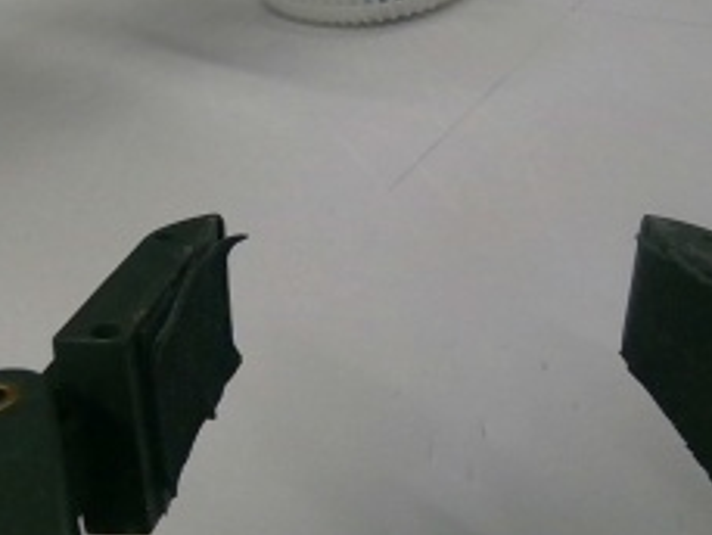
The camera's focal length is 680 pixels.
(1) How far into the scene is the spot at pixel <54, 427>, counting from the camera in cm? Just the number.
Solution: 6
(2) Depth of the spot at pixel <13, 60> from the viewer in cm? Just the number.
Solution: 37
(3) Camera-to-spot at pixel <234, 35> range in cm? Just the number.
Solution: 33
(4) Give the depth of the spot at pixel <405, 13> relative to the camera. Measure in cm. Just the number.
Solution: 30
